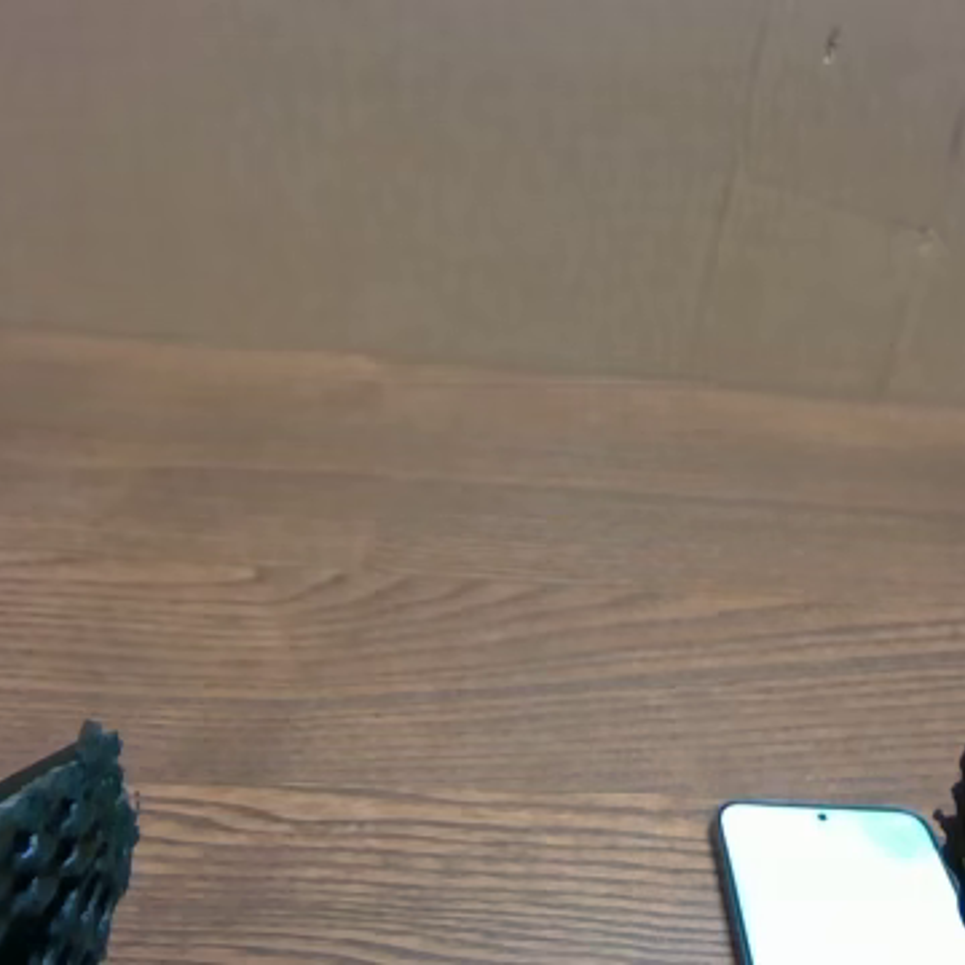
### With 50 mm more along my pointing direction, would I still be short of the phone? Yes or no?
Yes

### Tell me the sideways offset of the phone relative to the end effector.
Right by 92 mm

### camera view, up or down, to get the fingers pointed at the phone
Down

